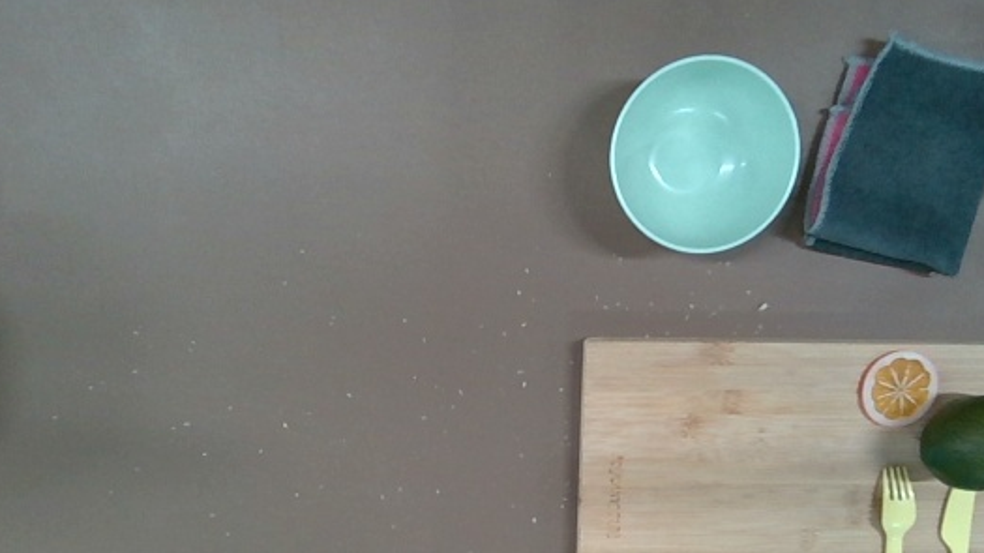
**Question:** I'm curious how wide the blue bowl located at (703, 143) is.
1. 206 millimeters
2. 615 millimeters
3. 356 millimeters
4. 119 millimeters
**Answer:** 4.

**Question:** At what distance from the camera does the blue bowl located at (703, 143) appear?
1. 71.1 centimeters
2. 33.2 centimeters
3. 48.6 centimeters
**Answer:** 3.

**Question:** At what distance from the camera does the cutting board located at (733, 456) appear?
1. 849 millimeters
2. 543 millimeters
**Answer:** 2.

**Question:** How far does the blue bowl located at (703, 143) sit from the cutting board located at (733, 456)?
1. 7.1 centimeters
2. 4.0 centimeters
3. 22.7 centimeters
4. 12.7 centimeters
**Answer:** 3.

